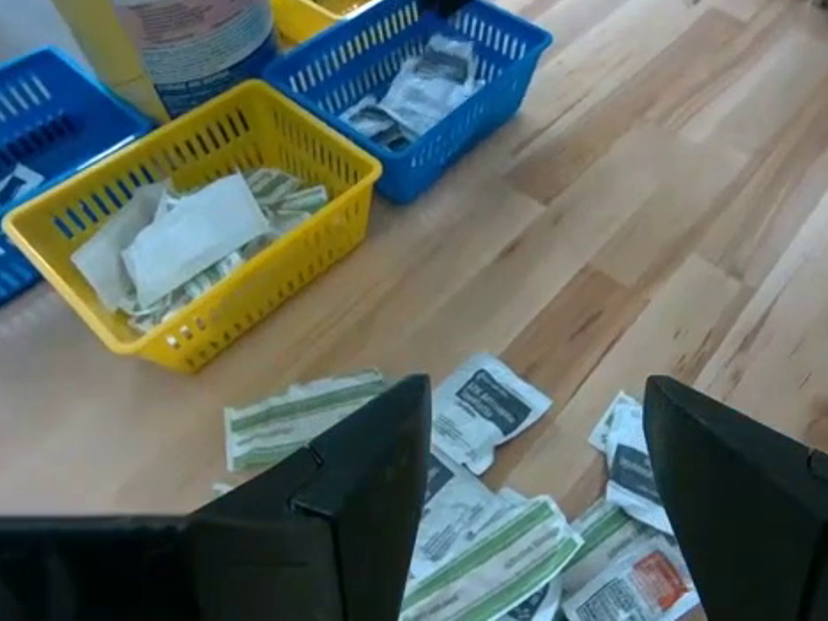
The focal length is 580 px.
If grasping right here misses the green-and-white strip at pixel x=298, y=418, should the retry be further to the right or left in the camera view?
left
If you pull the yellow bin at pixel x=199, y=214 toward the centre of the photo, on which side of it are you, right or left?
right
If this photo were printed mirror-reversed across a two-page spread, which page would the yellow bin at pixel x=199, y=214 be on, right or left?
right
